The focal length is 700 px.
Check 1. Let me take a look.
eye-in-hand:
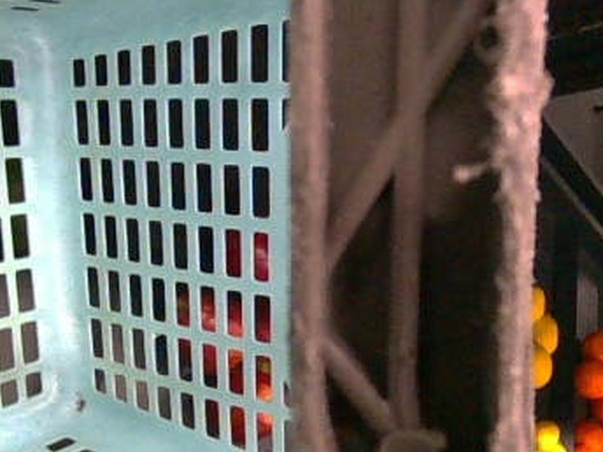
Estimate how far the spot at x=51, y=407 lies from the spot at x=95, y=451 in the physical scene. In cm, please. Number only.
4.0
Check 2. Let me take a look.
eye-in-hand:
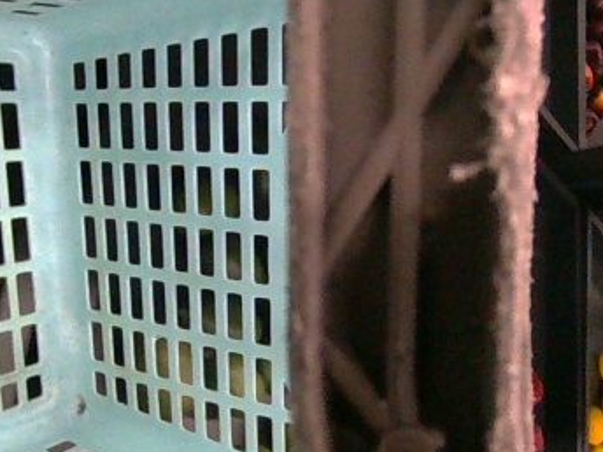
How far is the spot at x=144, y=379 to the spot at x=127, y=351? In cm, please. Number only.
1.7
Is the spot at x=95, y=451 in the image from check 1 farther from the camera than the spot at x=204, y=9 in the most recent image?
yep
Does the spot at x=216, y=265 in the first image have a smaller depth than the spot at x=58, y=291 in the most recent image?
yep
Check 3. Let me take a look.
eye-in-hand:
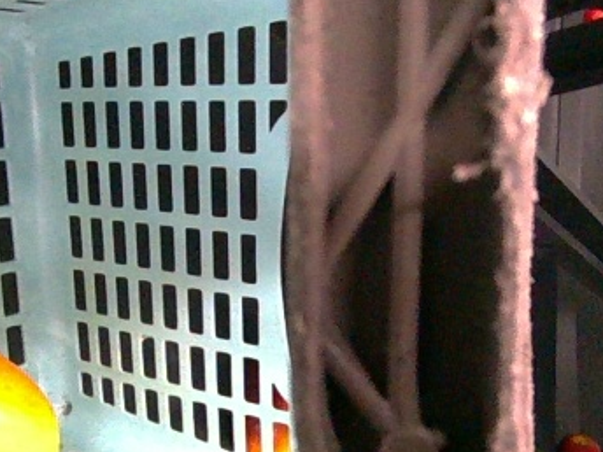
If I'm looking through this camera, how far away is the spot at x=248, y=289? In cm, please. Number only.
28.4
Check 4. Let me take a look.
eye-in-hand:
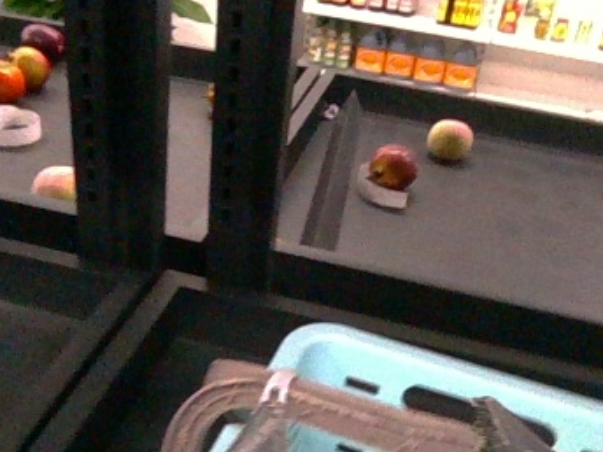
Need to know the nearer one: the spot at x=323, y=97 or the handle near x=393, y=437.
handle near x=393, y=437
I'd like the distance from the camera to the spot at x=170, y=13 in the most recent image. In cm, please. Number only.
69.6
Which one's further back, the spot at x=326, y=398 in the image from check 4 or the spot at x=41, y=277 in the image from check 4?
spot at x=41, y=277 in the image from check 4
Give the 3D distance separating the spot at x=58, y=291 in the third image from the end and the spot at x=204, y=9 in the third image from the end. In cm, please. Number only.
16.9
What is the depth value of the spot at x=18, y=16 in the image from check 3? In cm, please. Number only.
31.1
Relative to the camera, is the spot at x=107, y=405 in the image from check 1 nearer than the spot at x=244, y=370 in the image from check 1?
nope
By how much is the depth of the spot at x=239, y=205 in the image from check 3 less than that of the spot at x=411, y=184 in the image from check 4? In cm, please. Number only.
90.0
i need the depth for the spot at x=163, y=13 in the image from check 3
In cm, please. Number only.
28.1
